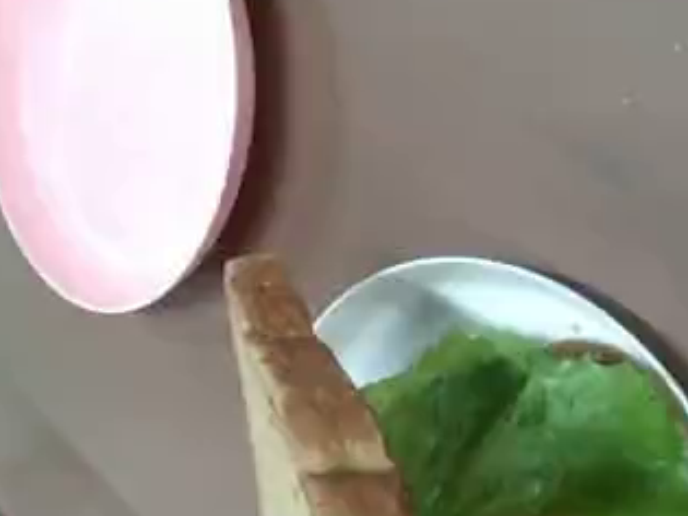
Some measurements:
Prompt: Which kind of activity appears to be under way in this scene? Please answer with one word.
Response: Cooking

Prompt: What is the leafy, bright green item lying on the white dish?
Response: A lettuce leaf

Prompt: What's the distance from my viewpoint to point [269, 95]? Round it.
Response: Around 35 centimetres.

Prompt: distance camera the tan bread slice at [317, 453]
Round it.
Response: Around 14 centimetres.

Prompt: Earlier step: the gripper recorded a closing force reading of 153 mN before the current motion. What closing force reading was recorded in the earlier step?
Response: The recorded closing force reading was 153 mN.

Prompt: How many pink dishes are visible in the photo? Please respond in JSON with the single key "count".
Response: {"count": 1}

